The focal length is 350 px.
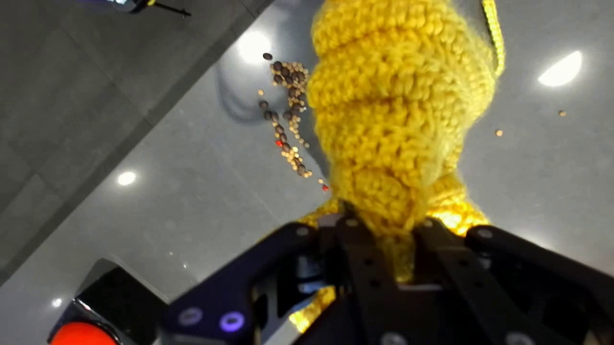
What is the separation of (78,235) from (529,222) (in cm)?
56.3

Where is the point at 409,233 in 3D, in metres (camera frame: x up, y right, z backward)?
(-0.022, 0.036, -0.125)

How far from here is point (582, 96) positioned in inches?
13.16

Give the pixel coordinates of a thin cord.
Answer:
(494, 38)

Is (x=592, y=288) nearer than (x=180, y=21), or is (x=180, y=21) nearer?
(x=592, y=288)

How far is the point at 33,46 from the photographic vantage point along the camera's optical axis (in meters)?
1.439

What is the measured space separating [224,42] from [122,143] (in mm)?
621

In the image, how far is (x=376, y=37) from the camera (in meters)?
0.135

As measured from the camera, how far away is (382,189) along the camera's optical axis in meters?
0.123

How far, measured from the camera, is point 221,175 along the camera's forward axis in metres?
0.425

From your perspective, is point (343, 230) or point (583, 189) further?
point (583, 189)

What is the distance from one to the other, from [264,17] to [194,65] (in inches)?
42.06

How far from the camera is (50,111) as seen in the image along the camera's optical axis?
150.5 cm

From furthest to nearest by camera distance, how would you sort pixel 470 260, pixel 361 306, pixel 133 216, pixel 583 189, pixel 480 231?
pixel 133 216
pixel 583 189
pixel 480 231
pixel 470 260
pixel 361 306

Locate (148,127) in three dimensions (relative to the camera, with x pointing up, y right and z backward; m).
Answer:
(0.184, -0.647, -1.433)

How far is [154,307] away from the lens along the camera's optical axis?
0.471 m

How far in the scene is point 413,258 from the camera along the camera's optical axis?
0.127m

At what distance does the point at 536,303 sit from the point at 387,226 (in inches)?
1.92
